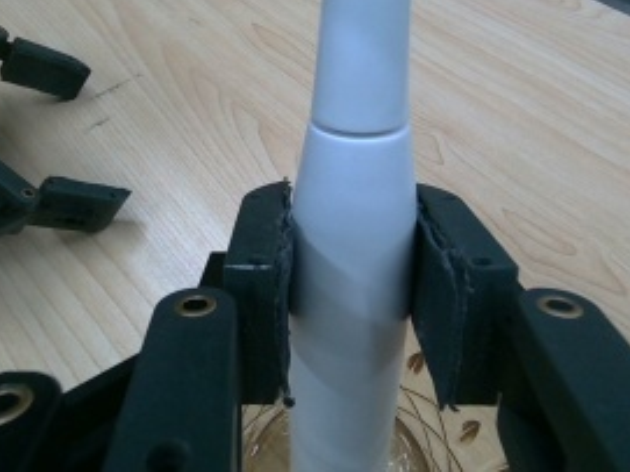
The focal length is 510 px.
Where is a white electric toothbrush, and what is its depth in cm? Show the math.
Pixel: (356, 182)
Edges: (296, 191), (415, 194)
Size in pixels = sqrt((415 - 296)^2 + (194 - 191)^2) = 119 px
True size: about 2.1 cm
Distance = focal length * true size / size in pixels = 510 * 2.1 / 119 = 9.0 cm
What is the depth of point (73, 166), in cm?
25.9
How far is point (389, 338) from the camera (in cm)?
9.7
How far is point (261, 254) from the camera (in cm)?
7.9
